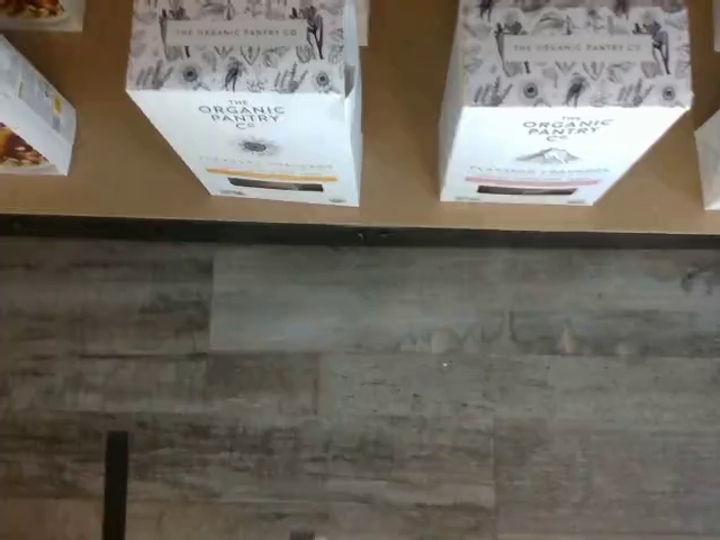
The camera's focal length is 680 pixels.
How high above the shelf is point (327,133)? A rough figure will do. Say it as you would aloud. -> Fourteen centimetres
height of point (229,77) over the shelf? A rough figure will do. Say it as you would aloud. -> Eighteen centimetres
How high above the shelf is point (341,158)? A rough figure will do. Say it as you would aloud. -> Ten centimetres
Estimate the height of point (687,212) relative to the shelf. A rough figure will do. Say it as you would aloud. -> Zero centimetres
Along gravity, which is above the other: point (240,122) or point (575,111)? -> Point (575,111)
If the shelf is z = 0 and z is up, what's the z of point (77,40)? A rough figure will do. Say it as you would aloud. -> Zero centimetres
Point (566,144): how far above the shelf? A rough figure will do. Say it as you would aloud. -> Thirteen centimetres
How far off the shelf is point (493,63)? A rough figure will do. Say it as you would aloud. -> Eighteen centimetres
